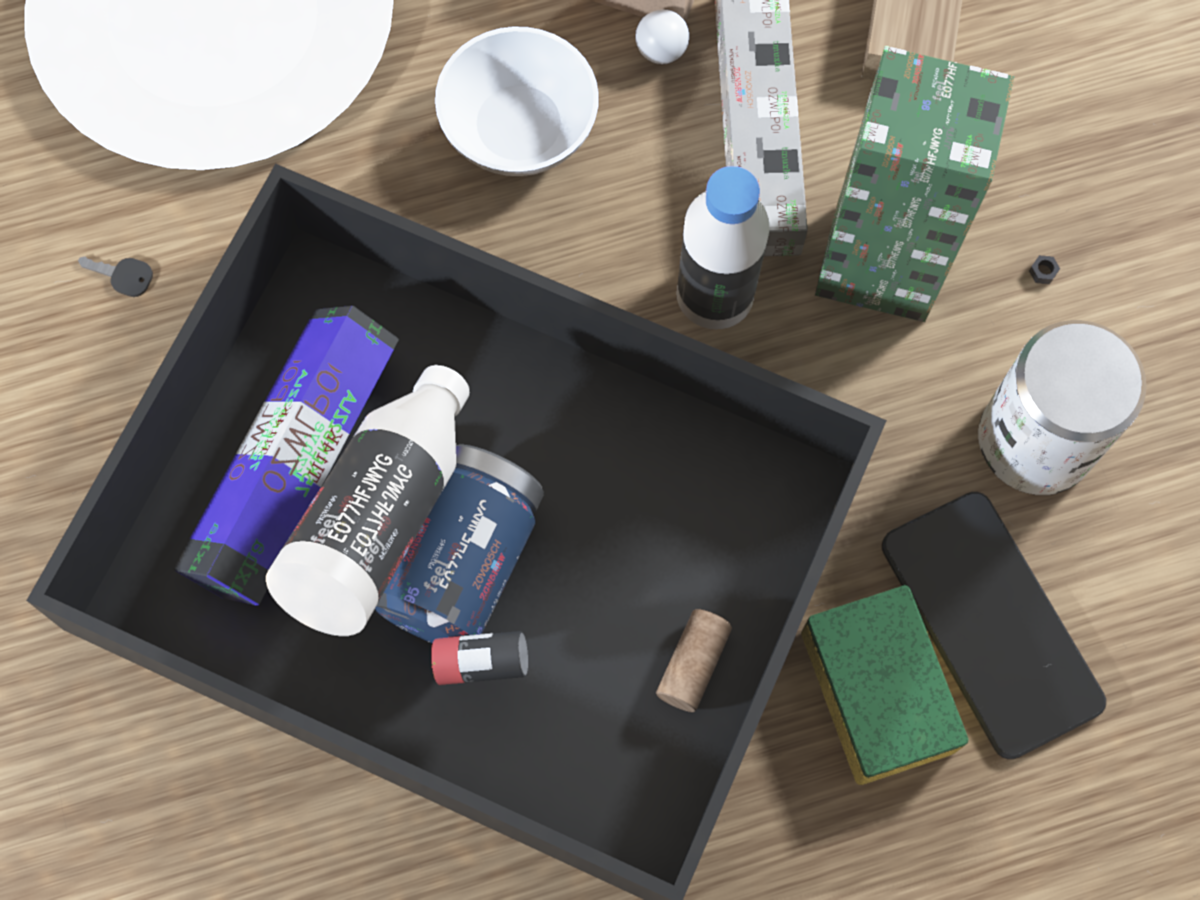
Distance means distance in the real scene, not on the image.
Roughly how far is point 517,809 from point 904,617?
0.824 ft

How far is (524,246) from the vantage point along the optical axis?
1.15 m

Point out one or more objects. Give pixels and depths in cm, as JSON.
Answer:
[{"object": "bottle", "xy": [370, 508], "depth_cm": 95.2}, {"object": "box", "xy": [286, 453], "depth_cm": 104.0}]

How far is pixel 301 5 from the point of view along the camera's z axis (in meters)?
1.20

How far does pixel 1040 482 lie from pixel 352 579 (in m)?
0.42

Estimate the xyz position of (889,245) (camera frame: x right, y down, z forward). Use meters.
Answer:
(0.171, -0.120, 1.046)

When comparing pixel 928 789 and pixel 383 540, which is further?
pixel 928 789

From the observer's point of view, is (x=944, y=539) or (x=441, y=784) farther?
(x=944, y=539)

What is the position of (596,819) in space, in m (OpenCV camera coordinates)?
(-0.002, 0.214, 1.029)

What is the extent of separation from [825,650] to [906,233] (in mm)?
246

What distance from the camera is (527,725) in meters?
1.05

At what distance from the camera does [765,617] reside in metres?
1.07

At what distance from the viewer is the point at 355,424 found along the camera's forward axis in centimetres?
110.4

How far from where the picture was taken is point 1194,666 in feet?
3.49

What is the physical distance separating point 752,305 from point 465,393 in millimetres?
209

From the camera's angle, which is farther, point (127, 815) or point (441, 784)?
point (127, 815)

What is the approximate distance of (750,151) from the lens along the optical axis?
1.13 m

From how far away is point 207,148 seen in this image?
115.3cm
